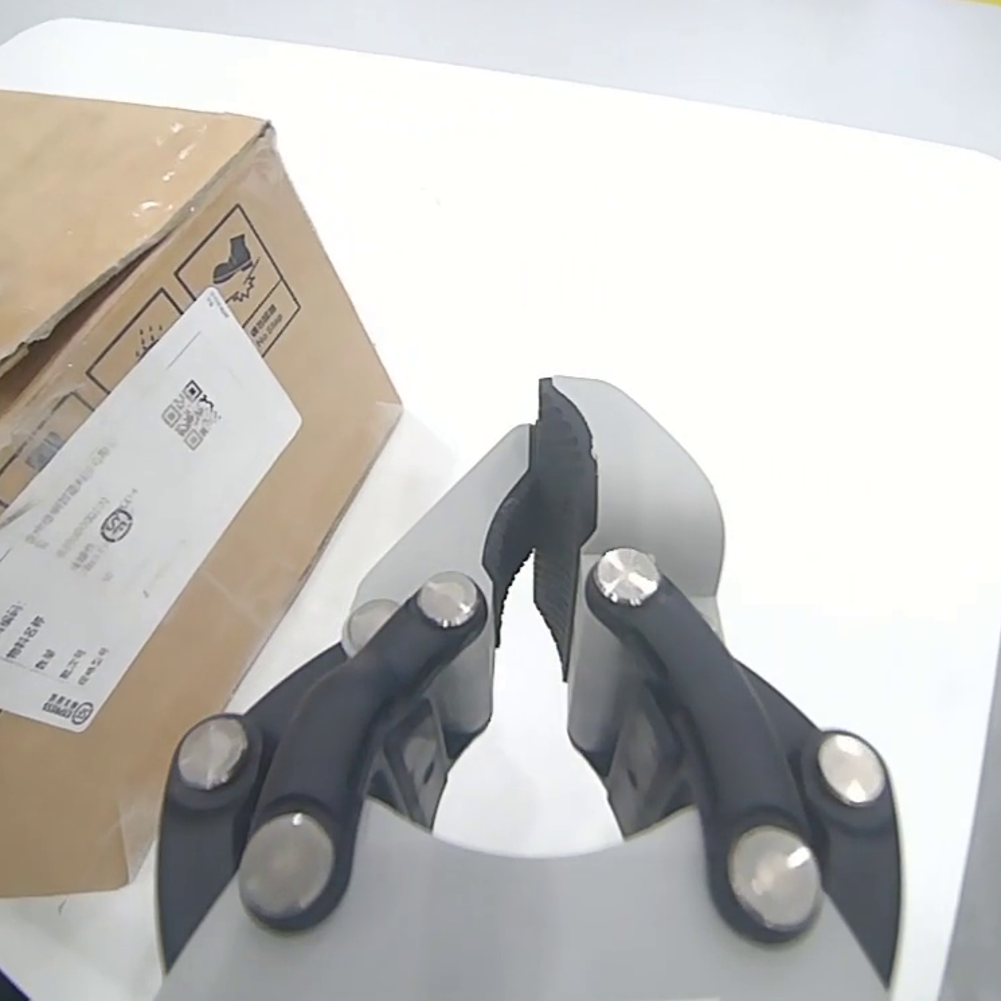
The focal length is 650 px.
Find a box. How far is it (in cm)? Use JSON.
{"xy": [53, 393], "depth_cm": 16.3}
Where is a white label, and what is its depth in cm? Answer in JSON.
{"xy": [47, 614], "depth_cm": 17.6}
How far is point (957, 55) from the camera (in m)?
1.478
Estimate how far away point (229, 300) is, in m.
0.209
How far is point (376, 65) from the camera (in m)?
0.540
